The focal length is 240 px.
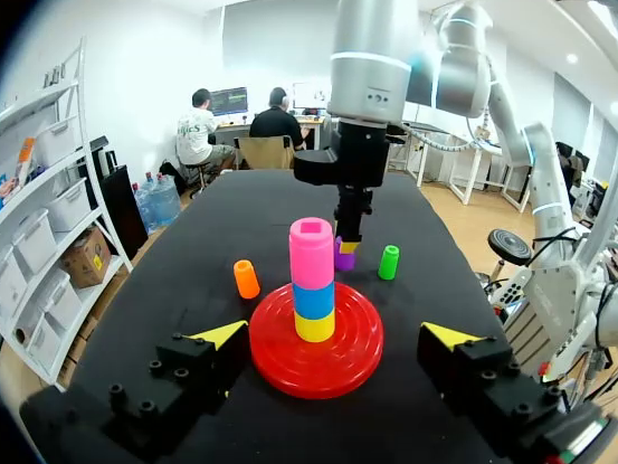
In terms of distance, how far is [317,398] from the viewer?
20.6 centimetres

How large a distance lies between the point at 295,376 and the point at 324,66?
3.369 metres

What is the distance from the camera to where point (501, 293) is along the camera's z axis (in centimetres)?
39.0

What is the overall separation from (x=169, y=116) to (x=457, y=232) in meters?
3.226

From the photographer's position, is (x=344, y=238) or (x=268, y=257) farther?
(x=268, y=257)

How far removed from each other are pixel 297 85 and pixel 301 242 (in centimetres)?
307.1

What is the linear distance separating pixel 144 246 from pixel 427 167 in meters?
3.494

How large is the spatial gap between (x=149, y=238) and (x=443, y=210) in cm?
285.3

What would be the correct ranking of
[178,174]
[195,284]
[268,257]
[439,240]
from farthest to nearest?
1. [178,174]
2. [439,240]
3. [268,257]
4. [195,284]

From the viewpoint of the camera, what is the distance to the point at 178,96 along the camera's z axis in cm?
211.7

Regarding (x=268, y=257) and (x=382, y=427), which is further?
(x=268, y=257)

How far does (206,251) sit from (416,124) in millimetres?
2959

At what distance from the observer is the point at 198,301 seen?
33.1 centimetres

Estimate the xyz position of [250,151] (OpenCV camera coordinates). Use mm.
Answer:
(-504, -683, 1887)

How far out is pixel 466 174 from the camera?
265.2 centimetres

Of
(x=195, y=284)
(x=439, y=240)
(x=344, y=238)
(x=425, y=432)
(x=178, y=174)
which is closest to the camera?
(x=425, y=432)

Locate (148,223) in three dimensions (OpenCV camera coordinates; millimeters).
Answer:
(-1440, -91, 1741)

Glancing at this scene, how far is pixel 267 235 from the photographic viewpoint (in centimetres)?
48.2

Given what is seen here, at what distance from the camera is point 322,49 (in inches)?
97.25

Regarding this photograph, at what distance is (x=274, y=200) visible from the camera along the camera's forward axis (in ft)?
2.032

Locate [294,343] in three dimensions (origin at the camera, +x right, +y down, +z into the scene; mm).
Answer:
(-19, 127, 247)

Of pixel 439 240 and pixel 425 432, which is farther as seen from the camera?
pixel 439 240

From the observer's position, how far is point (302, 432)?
17.6 centimetres
